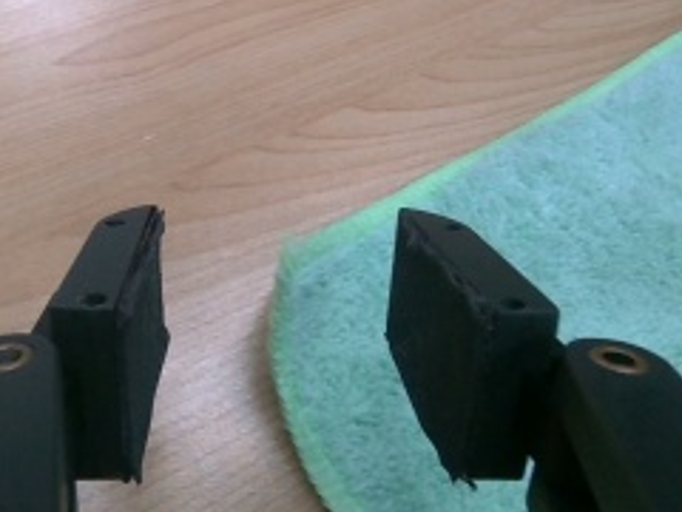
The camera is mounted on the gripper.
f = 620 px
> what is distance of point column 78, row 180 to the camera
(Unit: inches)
About 6.1 in
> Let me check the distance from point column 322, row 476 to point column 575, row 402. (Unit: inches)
About 3.0 in
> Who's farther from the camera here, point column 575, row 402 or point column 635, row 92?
Point column 635, row 92
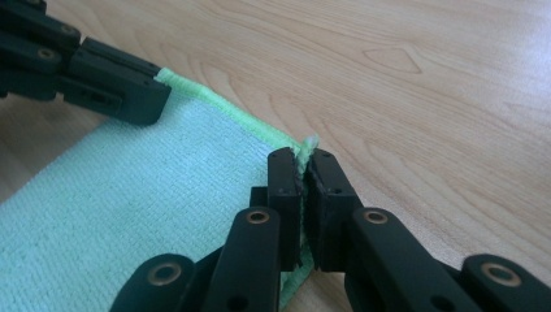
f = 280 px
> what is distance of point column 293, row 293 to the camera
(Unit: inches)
About 3.4 in
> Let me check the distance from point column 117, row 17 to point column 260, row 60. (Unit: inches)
About 5.2 in
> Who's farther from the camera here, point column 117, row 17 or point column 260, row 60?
Point column 117, row 17
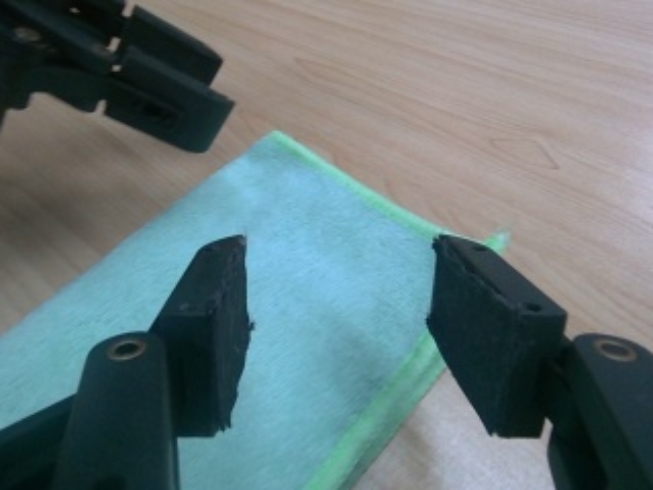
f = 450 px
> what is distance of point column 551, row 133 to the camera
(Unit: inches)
About 8.3 in
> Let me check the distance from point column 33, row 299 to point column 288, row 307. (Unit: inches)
About 4.1 in
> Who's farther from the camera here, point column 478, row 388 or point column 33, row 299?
Point column 33, row 299
